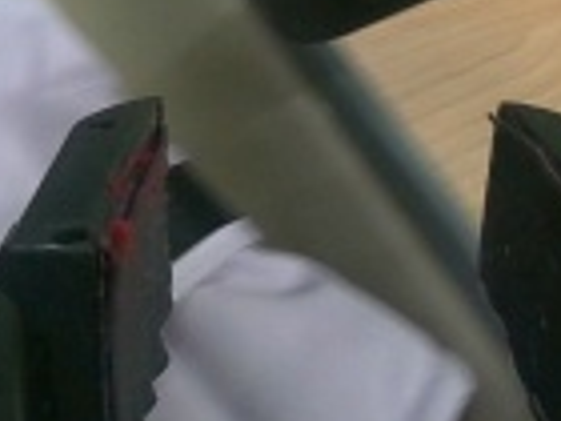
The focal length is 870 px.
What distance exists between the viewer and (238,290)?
0.155m

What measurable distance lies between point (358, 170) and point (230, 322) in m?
0.041

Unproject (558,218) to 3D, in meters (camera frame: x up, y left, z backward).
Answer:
(-0.001, -0.028, -0.090)

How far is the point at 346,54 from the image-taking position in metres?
0.171

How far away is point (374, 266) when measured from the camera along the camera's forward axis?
0.571 ft

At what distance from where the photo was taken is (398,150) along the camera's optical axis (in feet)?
0.538

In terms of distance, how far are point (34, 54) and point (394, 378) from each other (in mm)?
96

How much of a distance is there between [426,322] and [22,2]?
10.5 centimetres

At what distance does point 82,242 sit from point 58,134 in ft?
0.343

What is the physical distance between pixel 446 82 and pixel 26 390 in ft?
0.829

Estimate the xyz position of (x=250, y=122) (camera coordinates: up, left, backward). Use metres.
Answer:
(0.020, 0.007, -0.192)

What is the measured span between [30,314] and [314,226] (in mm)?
117

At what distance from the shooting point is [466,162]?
28.3cm

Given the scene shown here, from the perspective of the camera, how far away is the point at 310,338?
15.0 centimetres

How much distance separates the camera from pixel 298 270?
0.521 feet

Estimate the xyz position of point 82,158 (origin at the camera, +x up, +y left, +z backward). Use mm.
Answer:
(5, 20, -86)

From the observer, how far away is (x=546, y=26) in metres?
0.326

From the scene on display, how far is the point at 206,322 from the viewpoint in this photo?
0.496 feet
